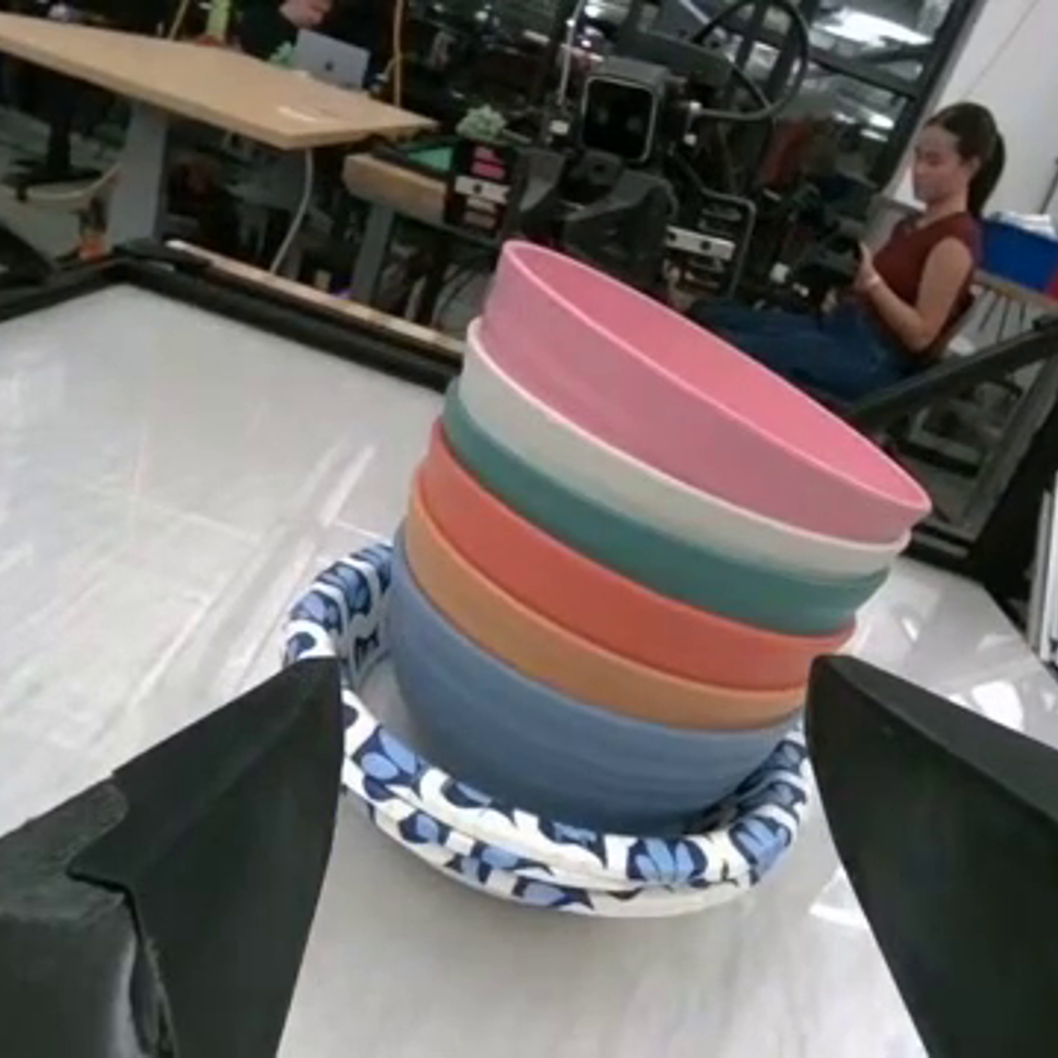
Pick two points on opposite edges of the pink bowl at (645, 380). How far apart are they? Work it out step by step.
True span ≈ 13.3 cm
Opposite edges: (492, 288), (900, 533)
Apparent span = √((900 − 492)² + (533 − 288)²) = 476 px
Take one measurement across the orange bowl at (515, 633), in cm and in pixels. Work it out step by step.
True span ≈ 12.2 cm
Opposite edges: (406, 550), (757, 728)
Apparent span = √((757 − 406)² + (728 − 550)²) = 394 px
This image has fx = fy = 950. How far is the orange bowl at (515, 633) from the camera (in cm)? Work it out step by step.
Distance from the camera = focal length × true span / apparent span = 950 × 12.2 / 394 = 29.4 cm
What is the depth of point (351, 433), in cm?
66.5
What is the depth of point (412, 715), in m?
0.305
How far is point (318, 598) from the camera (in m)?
0.333
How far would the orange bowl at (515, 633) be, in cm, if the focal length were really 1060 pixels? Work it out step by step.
Distance from the camera = focal length × true span / apparent span = 1060 × 12.2 / 394 = 32.8 cm
